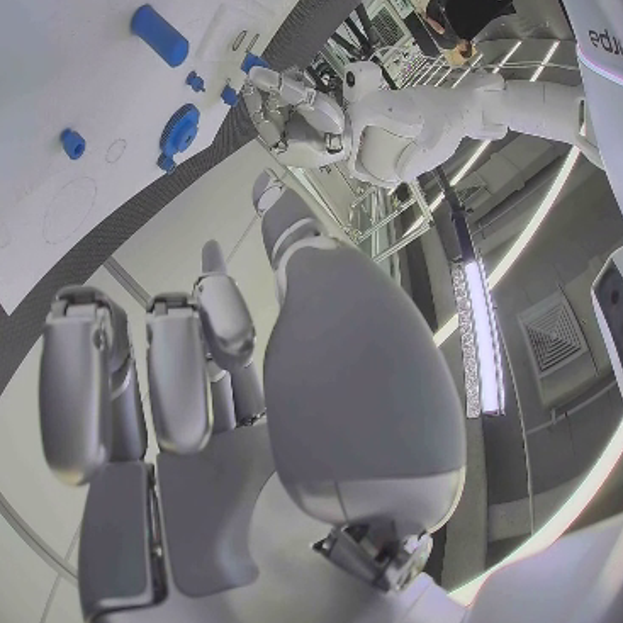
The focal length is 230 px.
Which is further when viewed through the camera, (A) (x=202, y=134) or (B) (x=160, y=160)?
(A) (x=202, y=134)

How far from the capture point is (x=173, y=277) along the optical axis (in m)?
0.98

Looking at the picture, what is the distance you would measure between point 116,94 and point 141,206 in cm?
22.1

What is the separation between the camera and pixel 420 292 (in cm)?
249.5

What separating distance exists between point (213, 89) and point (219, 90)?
0.079 ft

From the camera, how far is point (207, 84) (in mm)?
204

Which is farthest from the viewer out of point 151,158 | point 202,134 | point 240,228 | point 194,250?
point 240,228

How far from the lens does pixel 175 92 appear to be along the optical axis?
6.43 inches

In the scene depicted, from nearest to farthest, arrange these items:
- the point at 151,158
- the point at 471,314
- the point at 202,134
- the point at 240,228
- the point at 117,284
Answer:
the point at 151,158
the point at 202,134
the point at 471,314
the point at 117,284
the point at 240,228

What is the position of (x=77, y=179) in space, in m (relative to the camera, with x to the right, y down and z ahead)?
(-0.191, -0.086, 0.110)

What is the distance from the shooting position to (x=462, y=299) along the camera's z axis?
23.83 inches

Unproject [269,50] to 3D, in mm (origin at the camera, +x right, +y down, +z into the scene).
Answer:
(-56, -346, 275)

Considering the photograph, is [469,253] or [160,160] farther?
[469,253]

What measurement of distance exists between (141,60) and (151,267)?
102.0 cm

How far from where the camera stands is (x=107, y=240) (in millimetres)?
233

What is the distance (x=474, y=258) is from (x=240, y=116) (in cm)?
71.0

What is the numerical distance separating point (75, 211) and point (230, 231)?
3.915 feet

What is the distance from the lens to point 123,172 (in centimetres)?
17.2

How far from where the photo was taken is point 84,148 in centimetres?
7.7

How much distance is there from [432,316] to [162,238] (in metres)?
2.48

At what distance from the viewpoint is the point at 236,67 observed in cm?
23.0

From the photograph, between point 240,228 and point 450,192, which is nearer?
point 450,192

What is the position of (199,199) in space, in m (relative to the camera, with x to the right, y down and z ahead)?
(-0.612, -0.498, 1.101)
